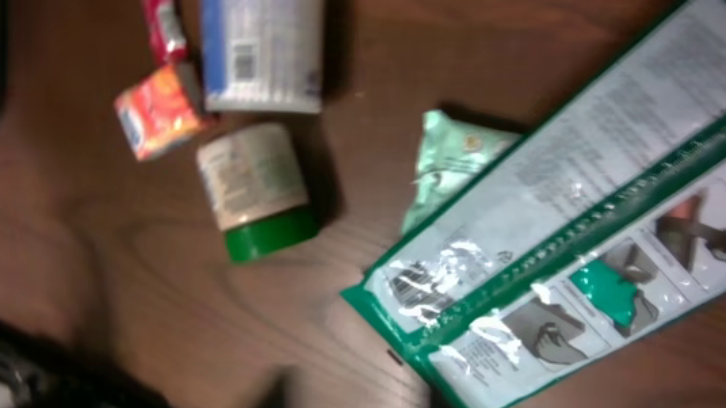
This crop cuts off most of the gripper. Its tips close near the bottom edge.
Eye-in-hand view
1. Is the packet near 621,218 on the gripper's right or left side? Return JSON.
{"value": "right"}
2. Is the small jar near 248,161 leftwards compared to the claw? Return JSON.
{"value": true}
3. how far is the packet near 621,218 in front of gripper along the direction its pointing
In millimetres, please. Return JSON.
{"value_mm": 145}
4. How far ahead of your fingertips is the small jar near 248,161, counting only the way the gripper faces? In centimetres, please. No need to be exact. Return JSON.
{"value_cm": 21}
